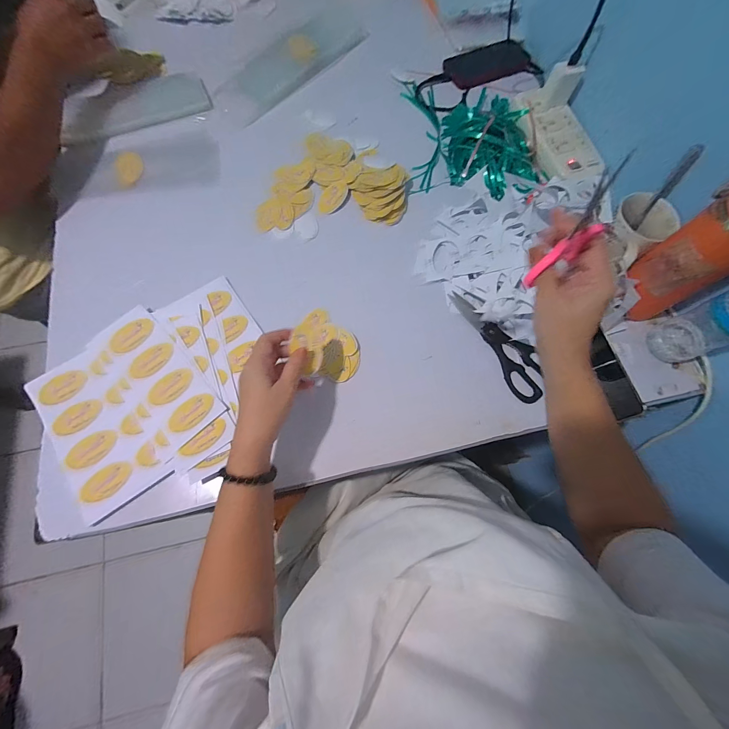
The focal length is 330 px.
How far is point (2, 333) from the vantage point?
1393mm

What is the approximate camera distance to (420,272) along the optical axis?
521 mm

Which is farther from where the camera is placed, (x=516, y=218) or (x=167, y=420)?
(x=516, y=218)

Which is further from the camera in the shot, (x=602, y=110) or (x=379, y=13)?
(x=379, y=13)

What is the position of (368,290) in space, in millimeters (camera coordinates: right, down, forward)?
(7, -116, 514)

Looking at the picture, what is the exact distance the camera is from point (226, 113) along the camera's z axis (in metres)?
0.628

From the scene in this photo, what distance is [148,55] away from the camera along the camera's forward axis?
67.5 centimetres

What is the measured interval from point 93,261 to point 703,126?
87.2 cm

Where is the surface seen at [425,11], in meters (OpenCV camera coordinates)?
(0.136, -0.789, 0.736)

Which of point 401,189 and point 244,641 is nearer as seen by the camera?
point 244,641

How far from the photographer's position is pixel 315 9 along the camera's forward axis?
711 mm

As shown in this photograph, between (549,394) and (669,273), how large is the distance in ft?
0.823

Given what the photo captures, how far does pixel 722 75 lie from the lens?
15.64 inches

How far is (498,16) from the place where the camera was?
0.685 metres

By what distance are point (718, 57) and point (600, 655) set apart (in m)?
0.650

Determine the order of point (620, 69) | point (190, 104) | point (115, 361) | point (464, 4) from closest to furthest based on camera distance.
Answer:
point (115, 361) < point (620, 69) < point (190, 104) < point (464, 4)

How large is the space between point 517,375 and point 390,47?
0.732 meters

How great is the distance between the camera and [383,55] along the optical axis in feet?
2.241

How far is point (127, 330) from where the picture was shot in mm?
474

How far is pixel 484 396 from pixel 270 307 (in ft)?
1.108

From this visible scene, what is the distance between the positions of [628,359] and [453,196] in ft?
1.237

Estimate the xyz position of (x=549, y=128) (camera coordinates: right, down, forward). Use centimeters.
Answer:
(33.2, -42.4, 59.0)

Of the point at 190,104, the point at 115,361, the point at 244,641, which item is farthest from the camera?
the point at 190,104
